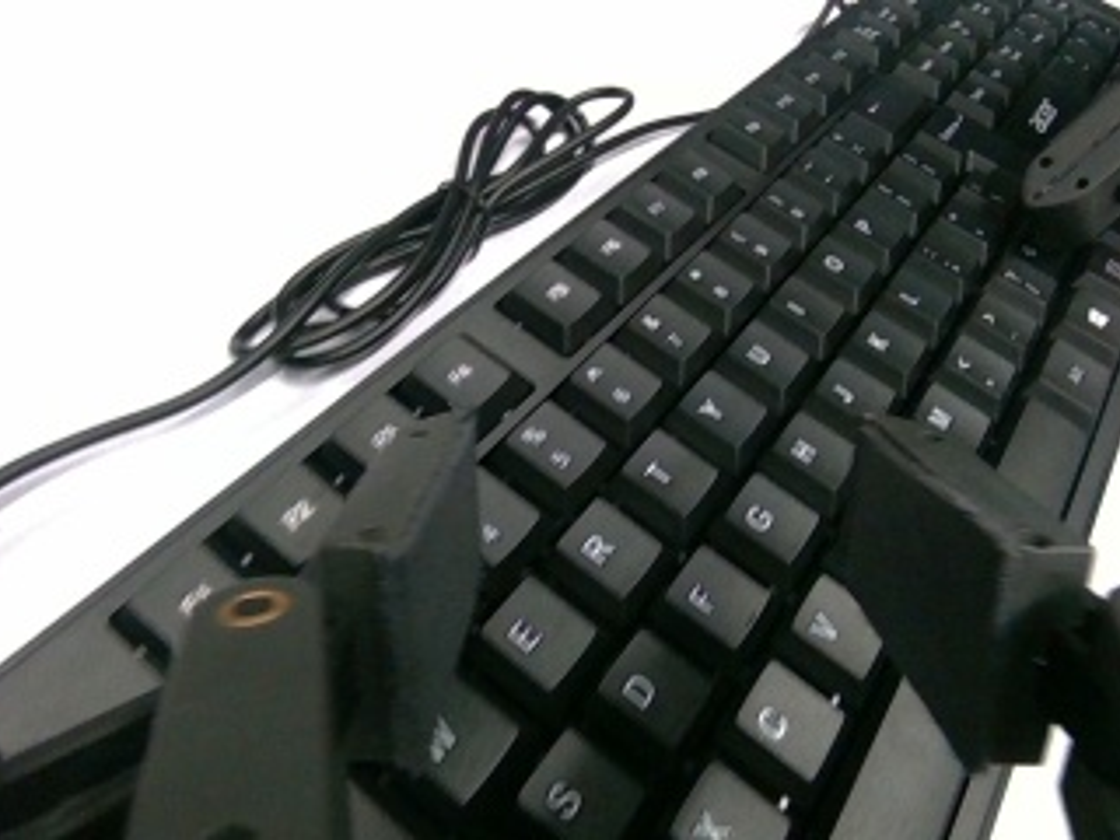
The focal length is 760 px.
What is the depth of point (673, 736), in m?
0.112
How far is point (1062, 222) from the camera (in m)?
0.190
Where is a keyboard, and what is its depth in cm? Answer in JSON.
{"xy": [806, 281], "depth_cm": 17.6}
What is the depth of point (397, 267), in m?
0.181
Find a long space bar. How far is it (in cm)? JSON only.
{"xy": [911, 778], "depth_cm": 11.6}
